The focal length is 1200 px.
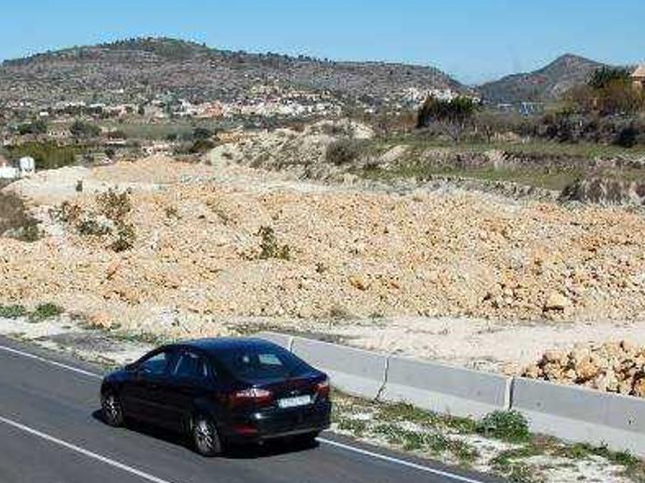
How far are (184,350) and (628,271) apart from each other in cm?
2082

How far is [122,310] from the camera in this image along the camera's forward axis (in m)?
29.9

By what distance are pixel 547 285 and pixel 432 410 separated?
15.0 metres

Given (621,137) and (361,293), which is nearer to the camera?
(361,293)

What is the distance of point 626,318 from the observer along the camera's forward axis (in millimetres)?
31021

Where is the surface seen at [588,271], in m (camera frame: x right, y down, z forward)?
(7.48, 0.86, 34.03)

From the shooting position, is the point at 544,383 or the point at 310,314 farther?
the point at 310,314

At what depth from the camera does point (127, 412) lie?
17.0 m

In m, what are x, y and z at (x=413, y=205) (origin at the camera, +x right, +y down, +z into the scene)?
(4.14, -1.63, 54.88)

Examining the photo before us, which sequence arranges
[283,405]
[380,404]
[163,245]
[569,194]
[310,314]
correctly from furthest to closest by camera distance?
1. [569,194]
2. [163,245]
3. [310,314]
4. [380,404]
5. [283,405]

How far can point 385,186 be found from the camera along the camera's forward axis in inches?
3073

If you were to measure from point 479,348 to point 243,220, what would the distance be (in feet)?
93.7

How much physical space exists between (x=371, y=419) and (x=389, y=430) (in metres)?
0.95

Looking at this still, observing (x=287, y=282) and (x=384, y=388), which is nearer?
(x=384, y=388)

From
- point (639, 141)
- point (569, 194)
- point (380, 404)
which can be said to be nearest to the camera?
point (380, 404)

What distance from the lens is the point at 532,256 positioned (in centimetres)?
3929

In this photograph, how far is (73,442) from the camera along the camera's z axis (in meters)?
16.3

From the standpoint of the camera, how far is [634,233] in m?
42.5

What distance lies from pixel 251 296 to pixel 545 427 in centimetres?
1772

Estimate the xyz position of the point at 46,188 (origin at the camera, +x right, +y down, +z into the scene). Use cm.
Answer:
(-1734, -335, 7466)

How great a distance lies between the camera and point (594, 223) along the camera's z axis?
4600 centimetres

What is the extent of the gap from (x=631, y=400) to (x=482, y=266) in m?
21.5

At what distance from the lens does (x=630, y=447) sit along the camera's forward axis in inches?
592
